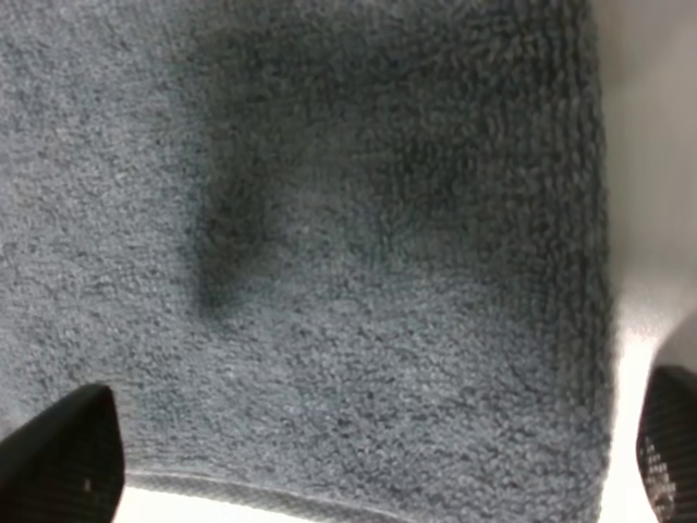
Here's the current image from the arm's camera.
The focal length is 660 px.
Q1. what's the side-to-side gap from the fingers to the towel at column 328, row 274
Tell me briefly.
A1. Maybe 0.9 cm left.

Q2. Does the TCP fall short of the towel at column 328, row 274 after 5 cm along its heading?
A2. no

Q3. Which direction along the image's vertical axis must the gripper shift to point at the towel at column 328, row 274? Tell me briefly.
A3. Up.

